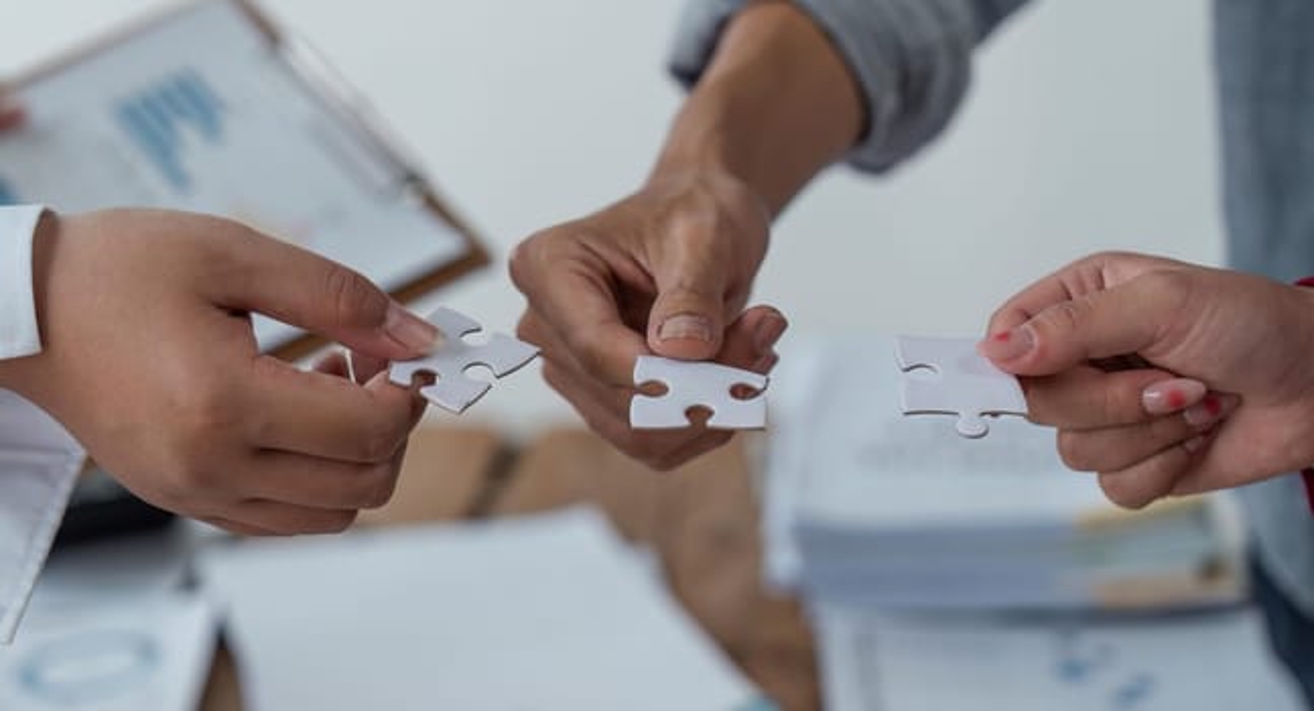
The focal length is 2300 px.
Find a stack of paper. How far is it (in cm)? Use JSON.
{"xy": [957, 508], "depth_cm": 111.6}
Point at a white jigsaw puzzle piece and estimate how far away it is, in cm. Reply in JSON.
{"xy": [462, 360], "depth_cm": 76.0}
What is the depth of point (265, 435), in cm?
72.7
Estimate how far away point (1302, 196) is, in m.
0.979
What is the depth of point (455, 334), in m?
0.771
